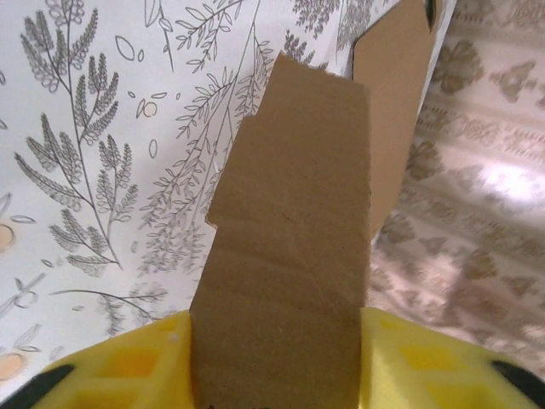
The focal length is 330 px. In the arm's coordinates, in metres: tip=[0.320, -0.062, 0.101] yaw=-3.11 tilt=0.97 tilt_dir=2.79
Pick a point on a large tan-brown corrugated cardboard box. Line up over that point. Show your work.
Large tan-brown corrugated cardboard box: pixel (318, 159)
Where the gripper would land: (281, 326)
Error right in the image ≈ 0.054 m
Error up in the image ≈ 0.017 m
Image right, in the arm's axes = (cos(yaw), sin(yaw)) = (cos(-3.11), sin(-3.11)) = (-1.000, -0.032)
Image up, in the arm's axes = (-sin(yaw), cos(yaw)) = (0.032, -1.000)
Move = error right × image right + error up × image up = 0.054 × (-1.000, -0.032) + 0.017 × (0.032, -1.000) = (-0.053, -0.019) m
New position = tip + move = (0.320, -0.062) + (-0.053, -0.019) = (0.267, -0.081) m
Length of the move = √((-0.053)² + (-0.019)²) = 0.056 m
Already lined up (within 0.02 m)? 0.056 ≥ 0.02, so no
